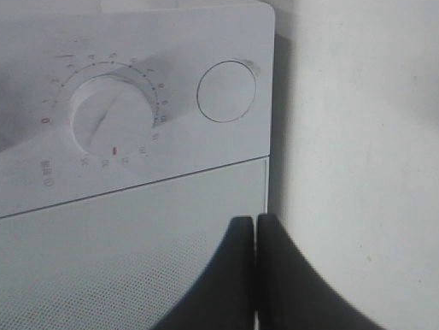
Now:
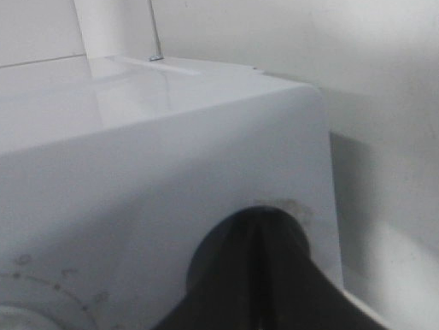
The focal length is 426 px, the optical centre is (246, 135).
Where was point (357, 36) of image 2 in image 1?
out of view
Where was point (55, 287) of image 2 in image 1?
[143, 76]
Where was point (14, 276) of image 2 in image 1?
[129, 66]
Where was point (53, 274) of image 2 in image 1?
[144, 69]
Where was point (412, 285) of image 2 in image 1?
[304, 114]
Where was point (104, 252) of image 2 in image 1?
[165, 65]
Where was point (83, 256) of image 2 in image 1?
[156, 65]
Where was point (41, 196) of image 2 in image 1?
[144, 34]
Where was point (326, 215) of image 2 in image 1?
[267, 72]
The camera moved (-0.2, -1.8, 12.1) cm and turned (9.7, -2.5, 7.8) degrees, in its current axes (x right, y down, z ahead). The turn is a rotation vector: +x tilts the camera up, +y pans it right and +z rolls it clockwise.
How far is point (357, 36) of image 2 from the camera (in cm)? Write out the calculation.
In image 1: out of view, so can't triangulate
Depth by eye ≈ 12.5 cm
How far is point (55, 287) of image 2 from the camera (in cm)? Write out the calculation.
In image 1: (143, 76)
Lens distortion: small
Corrected for the turn = (143, 76) rotated by (-9.7, 2.5, -7.8) degrees = (161, 162)
Disparity in y = 162 − 287 = -125 px
Pixels from centre = 162 − 135 = 27 px
Depth = (focal length × move down − pixels from centre × move ahead) ÷ disparity = (426 × (-1.8) − 27 × 12.1) ÷ (-125) = (-766.8 − 326.7) ÷ (-125) = -1093.5 ÷ (-125) = 8.7 cm
